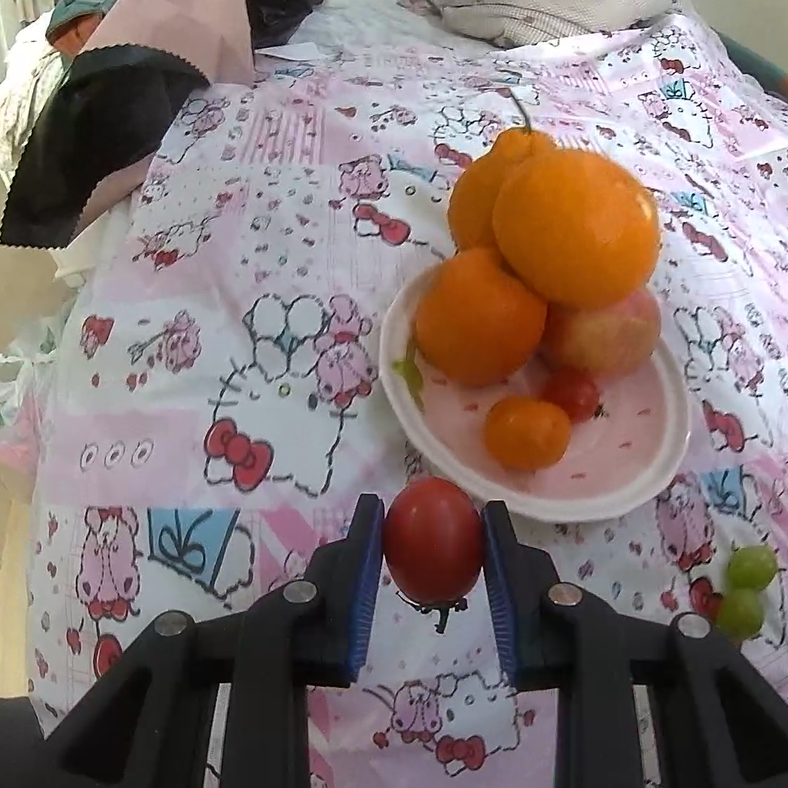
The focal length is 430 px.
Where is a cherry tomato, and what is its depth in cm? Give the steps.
Position in the image: (571, 393)
Endpoints: (551, 374), (595, 410)
Size in the image = √((595 − 551)² + (410 − 374)²) = 57 px
Physical size ≈ 3.3 cm
Depth = focal length × physical size / size in the image = 430 × 3.3 / 57 = 24.9 cm
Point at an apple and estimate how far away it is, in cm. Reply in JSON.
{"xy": [609, 334], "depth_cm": 22.0}
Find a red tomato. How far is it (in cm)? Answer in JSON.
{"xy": [433, 540], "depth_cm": 10.7}
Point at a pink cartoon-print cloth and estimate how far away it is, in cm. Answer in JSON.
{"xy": [259, 344], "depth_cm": 25.0}
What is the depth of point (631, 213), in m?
0.157
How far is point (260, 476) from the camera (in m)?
0.205
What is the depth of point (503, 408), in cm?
21.5
